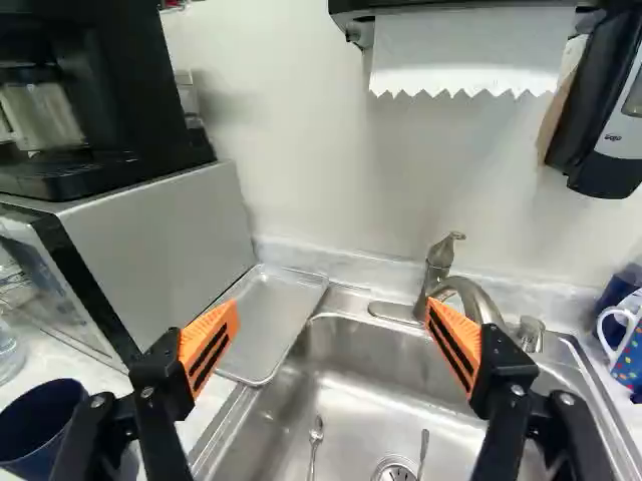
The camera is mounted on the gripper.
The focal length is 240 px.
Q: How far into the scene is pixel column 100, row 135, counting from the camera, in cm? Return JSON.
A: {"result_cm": 35.4}
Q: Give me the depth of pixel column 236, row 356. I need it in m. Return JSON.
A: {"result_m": 0.460}
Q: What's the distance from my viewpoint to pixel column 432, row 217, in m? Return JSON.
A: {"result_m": 0.532}
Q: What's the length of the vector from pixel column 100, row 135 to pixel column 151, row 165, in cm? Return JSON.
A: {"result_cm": 7.5}
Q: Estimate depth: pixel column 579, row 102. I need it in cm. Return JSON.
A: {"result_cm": 32.0}
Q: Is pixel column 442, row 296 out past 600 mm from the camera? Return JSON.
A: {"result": false}
